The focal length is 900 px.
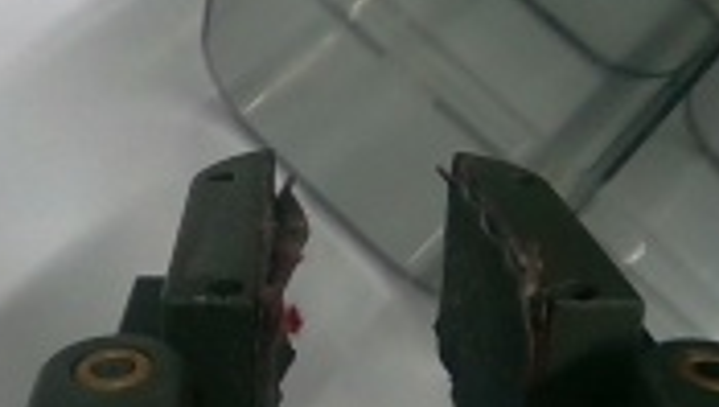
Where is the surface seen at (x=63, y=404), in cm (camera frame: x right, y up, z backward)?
(-2.3, -1.5, -6.6)

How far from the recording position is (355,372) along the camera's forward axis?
139 mm

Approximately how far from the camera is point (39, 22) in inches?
5.86

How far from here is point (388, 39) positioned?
0.164m

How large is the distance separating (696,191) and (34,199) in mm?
116

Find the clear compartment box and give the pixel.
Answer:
(642, 18)

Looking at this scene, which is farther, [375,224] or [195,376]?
[375,224]

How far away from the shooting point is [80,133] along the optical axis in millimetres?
143

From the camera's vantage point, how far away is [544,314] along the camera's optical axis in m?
0.077

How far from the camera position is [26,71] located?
0.145 metres

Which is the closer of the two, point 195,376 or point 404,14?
point 195,376

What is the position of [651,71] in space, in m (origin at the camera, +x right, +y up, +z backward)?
(0.055, 0.025, -0.175)

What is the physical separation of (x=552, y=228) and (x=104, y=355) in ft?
0.142

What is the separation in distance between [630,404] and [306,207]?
0.080 metres

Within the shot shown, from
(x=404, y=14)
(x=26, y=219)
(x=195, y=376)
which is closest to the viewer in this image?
(x=195, y=376)

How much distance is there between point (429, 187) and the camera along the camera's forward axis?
15.4 cm

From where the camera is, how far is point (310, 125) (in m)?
0.153
